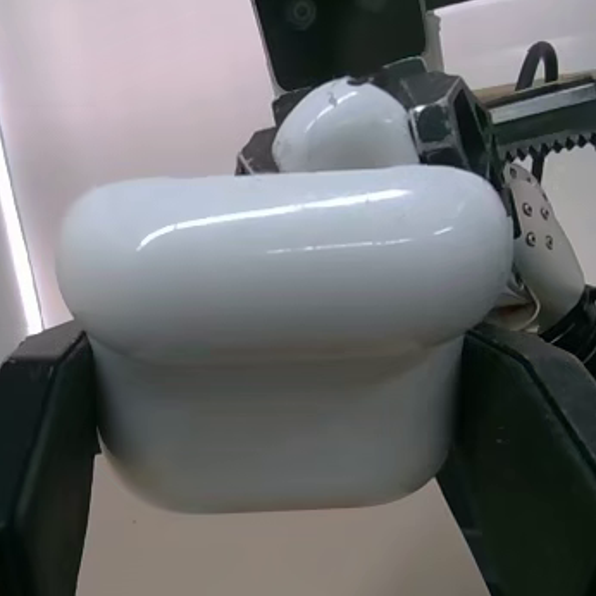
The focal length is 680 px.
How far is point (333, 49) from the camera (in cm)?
18.3
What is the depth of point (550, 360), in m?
0.077
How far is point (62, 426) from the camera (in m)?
0.076
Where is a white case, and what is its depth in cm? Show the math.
Position in the image: (285, 328)
Endpoints: (94, 351), (465, 332)
Apparent size = √((465 − 94)² + (351 − 332)²) = 371 px
True size ≈ 4.5 cm
Distance from the camera = focal length × true size ÷ apparent size = 680 × 4.5 ÷ 371 = 8.2 cm
